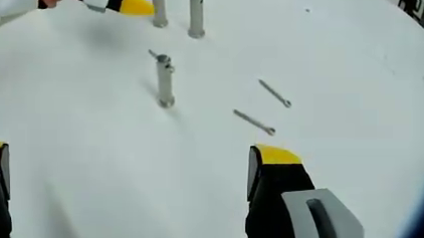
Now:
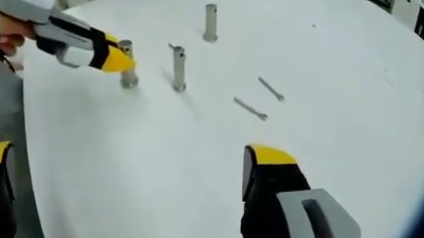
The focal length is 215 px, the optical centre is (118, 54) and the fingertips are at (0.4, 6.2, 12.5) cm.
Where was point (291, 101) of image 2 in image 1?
[297, 105]
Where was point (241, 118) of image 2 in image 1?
[244, 133]
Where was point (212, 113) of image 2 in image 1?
[210, 133]
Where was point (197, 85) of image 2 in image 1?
[187, 97]
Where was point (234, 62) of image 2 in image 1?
[228, 63]
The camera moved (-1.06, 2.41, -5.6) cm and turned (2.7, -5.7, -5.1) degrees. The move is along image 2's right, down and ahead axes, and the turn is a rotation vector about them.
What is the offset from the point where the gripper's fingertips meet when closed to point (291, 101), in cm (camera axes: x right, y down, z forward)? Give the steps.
In image 1: (297, 105)
Lens distortion: too large to triangulate
Depth by eye: about 20.8 cm
Right of the camera: about 22.6 cm
Down from the camera: about 6.2 cm
Offset = (right, down, depth) - fingertips = (22.6, 6.2, 20.8) - (0.4, 6.2, 12.5) = (22.2, 0.0, 8.3) cm
Between the fingers? no
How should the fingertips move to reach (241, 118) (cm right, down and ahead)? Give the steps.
In image 1: (244, 133)
Lens distortion: too large to triangulate
Depth by eye: about 21.5 cm
Right of the camera: about 14.4 cm
Down from the camera: about 7.5 cm
Offset = (right, down, depth) - fingertips = (14.4, 7.5, 21.5) - (0.4, 6.2, 12.5) = (14.0, 1.3, 9.0) cm
Between the fingers? no
